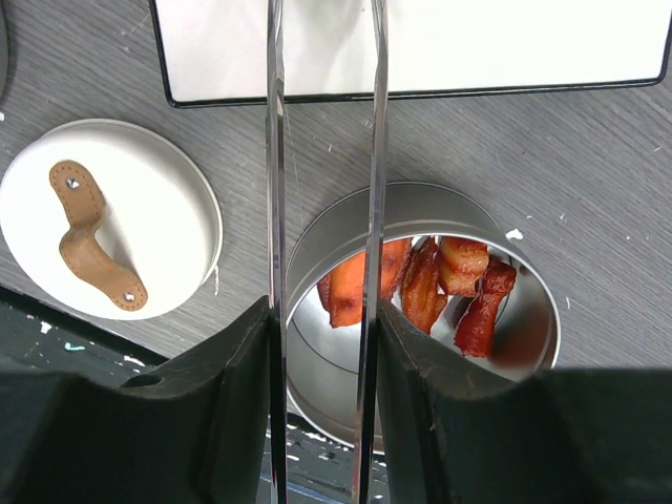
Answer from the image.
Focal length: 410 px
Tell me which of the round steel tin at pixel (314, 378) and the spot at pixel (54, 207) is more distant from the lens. That's the round steel tin at pixel (314, 378).
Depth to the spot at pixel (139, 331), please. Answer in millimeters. 262 mm or so.
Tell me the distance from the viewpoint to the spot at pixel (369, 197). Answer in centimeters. Around 21.0 cm.
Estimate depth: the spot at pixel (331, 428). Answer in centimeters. It's 22.0 cm away.
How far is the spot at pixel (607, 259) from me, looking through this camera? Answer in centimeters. Somewhere near 24.4 cm.
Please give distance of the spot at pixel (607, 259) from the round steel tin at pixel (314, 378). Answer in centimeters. Somewhere around 19.0 cm.
